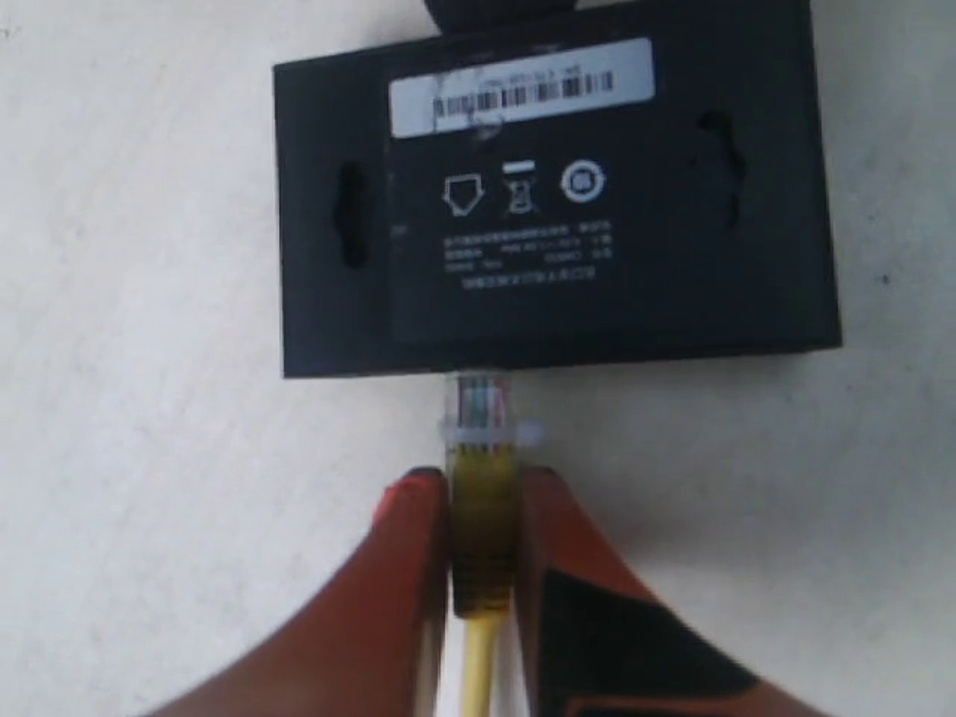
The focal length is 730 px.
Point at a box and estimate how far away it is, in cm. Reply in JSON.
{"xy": [554, 226], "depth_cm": 10.5}
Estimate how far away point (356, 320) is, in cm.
11.2
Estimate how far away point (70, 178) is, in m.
0.157
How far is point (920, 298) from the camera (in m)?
0.116
